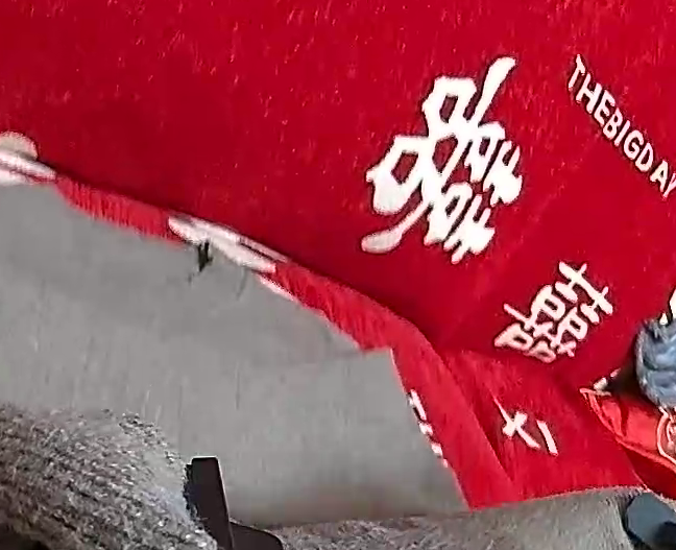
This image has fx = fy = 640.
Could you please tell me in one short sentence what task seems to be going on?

A piece of fabric seems to be being handled, perhaps to spread or fold it.

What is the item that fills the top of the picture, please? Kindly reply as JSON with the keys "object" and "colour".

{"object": "fabric with white characters", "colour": "red"}

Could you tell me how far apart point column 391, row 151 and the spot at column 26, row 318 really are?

Approximately 32.4 centimetres

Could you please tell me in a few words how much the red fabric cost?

The photo can't tell its price.

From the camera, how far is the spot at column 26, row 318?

Approximately 28.4 centimetres

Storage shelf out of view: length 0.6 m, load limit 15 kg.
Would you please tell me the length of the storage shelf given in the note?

The storage shelf is noted as 0.6 m long.

